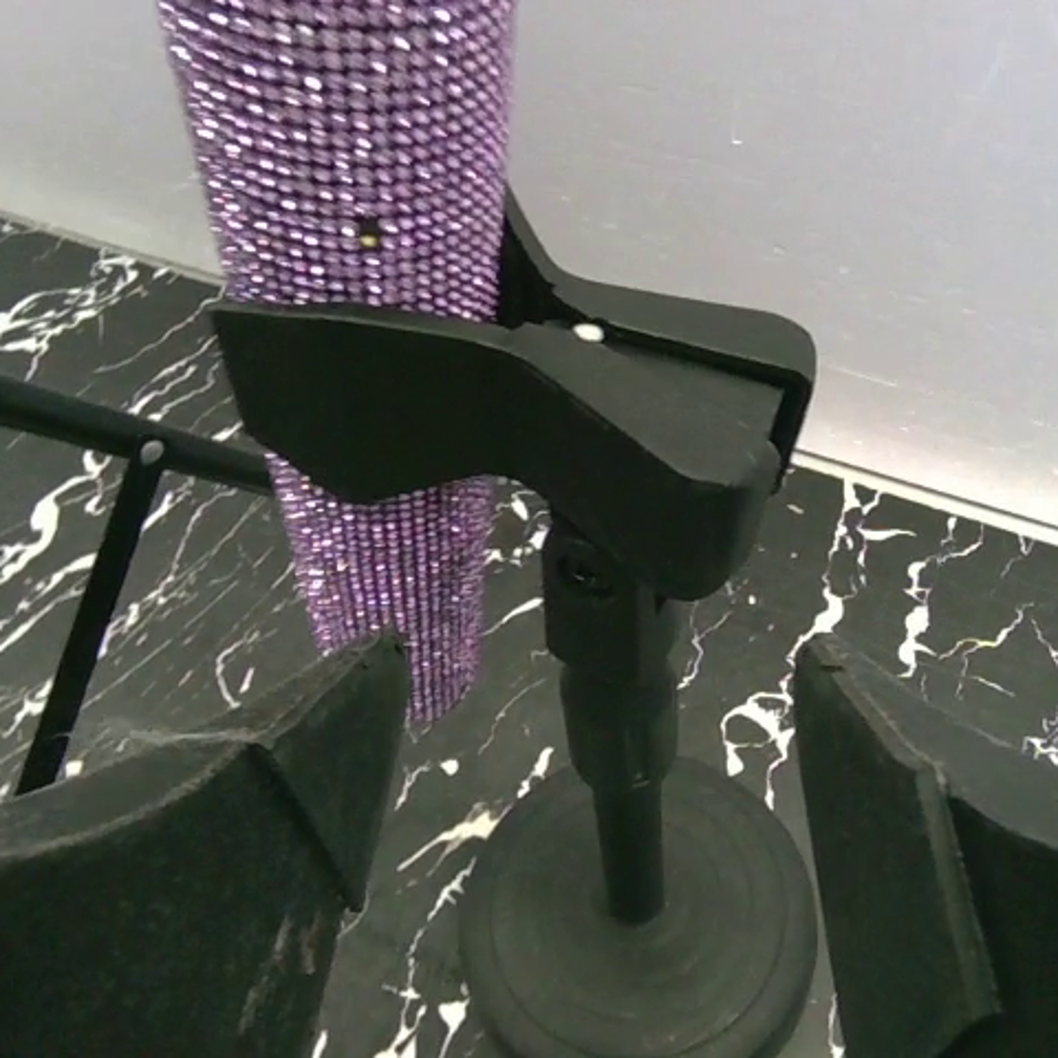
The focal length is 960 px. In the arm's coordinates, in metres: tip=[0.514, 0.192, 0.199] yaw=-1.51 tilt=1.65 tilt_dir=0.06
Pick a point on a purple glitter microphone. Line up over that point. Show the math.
Purple glitter microphone: at (347, 93)
Going straight down, the gripper lands at: (592, 651)
Error right in the picture ≈ -0.023 m
Error up in the picture ≈ 0.020 m
Picture right, in the arm's axes = (cos(yaw), sin(yaw)) = (cos(-1.51), sin(-1.51)) = (0.061, -0.998)
Picture up, in the arm's axes = (-sin(yaw), cos(yaw)) = (0.998, 0.061)
Move = error right · picture right + error up · picture up = -0.023 · (0.061, -0.998) + 0.020 · (0.998, 0.061) = (0.019, 0.024) m
New position = tip + move = (0.514, 0.192) + (0.019, 0.024) = (0.533, 0.216) m
Length of the move = √(0.019² + 0.024²) = 0.031 m
Already lined up (within 0.02 m)? 0.031 ≥ 0.02, so no
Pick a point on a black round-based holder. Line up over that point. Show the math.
Black round-based holder: at (638, 913)
Going straight down, the gripper lands at: (592, 651)
Error right in the picture ≈ 0.002 m
Error up in the picture ≈ 0.028 m (as if seen from straight overhead; perspective puts the point's pixel below the landing spot)
Picture right, in the arm's axes = (cos(yaw), sin(yaw)) = (cos(-1.51), sin(-1.51)) = (0.061, -0.998)
Picture up, in the arm's axes = (-sin(yaw), cos(yaw)) = (0.998, 0.061)
Move = error right · picture right + error up · picture up = 0.002 · (0.061, -0.998) + 0.028 · (0.998, 0.061) = (0.028, 0.000) m
New position = tip + move = (0.514, 0.192) + (0.028, 0.000) = (0.542, 0.192) m
Length of the move = √(0.028² + 0.000²) = 0.028 m
Already lined up (within 0.02 m)? 0.028 ≥ 0.02, so no
